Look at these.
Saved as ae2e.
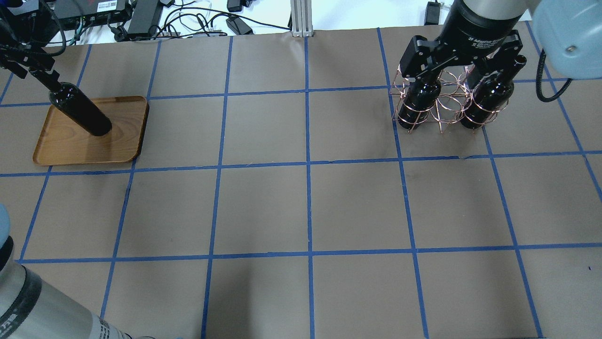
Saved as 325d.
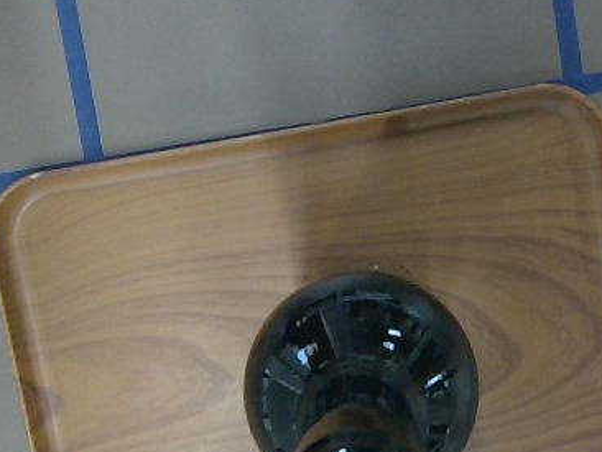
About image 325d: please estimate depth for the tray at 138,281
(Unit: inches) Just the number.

15.4

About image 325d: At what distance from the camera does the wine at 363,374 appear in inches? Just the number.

7.5

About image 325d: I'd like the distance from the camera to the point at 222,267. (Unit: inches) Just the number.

15.3

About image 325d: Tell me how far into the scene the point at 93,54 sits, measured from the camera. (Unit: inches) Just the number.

15.5

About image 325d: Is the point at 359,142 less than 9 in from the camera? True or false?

False

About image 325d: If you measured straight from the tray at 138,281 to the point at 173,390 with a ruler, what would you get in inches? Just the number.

2.3

